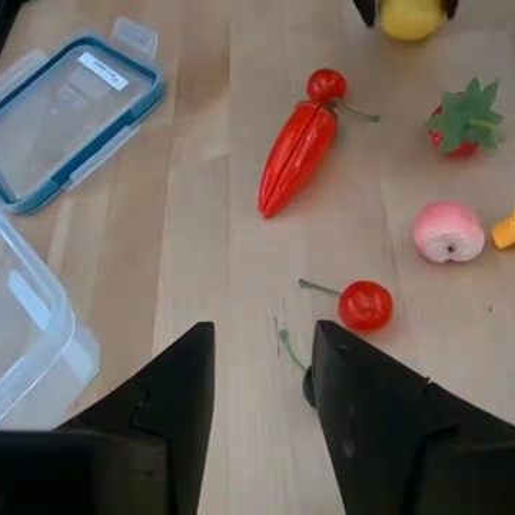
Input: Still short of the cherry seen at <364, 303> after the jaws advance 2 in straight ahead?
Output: yes
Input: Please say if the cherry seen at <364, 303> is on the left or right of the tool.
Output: right
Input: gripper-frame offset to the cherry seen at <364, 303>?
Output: 2.2 in right, 1.5 in down, 4.0 in forward
